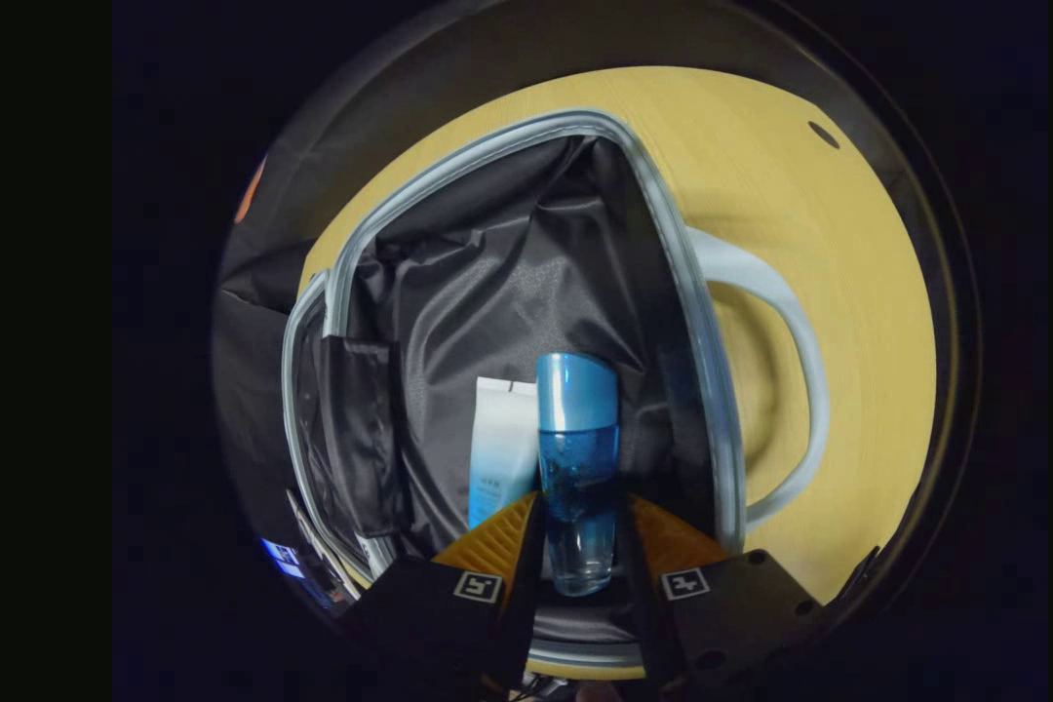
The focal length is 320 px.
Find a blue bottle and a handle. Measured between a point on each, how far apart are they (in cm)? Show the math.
Blue bottle: at (577, 459), depth: about 13.0 cm
Handle: at (786, 390), depth: about 20.9 cm
Offset in the image plane: about 16.5 cm
Depth offset = 20.9 - 13.0 = 7.9 cm
Distance = sqrt(offset in the image plane^2 + depth offset^2) = sqrt(16.5^2 + 7.9^2) = 18.3 cm
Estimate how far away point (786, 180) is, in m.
0.208
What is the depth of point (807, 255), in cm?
20.7
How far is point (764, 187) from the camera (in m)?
0.215
